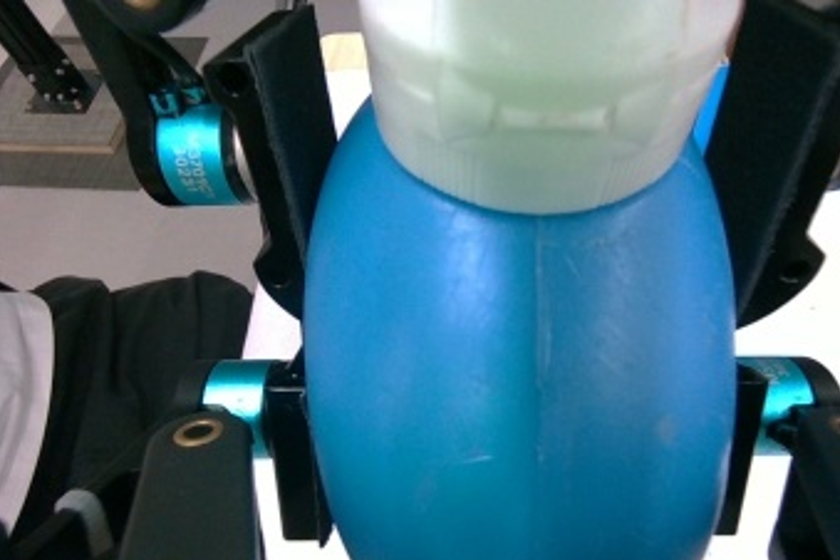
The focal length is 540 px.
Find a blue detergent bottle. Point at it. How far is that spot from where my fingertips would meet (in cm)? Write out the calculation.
Where the fingertips would meet: at (475, 338), depth ≈ 11.2 cm
Blue detergent bottle: at (524, 372), depth ≈ 5.3 cm
Forward = object depth − fingertip depth = 5.3 − 11.2 = -5.9 cm
Right of the fingertips ≈ 0.0 cm
Down from the fingertips ≈ -0.1 cm
Distance = √(forward² + right² + down²) = √((-5.9)² + 0.0² + (-0.1)²) = 5.9 cm
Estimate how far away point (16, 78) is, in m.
1.872
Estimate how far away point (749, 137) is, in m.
0.077
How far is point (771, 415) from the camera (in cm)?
7.6
